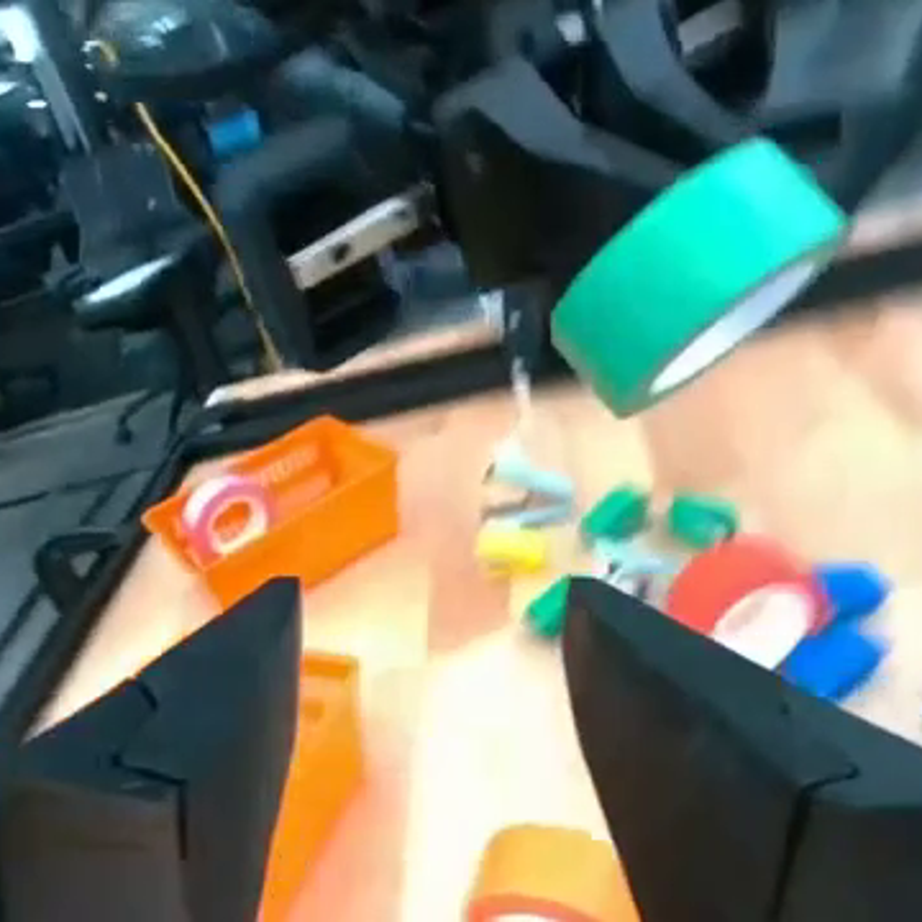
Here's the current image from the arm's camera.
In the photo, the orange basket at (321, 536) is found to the left of the gripper.
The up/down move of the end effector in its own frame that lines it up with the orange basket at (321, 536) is 16.2 cm down.
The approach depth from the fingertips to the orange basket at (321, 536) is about 37.8 cm.
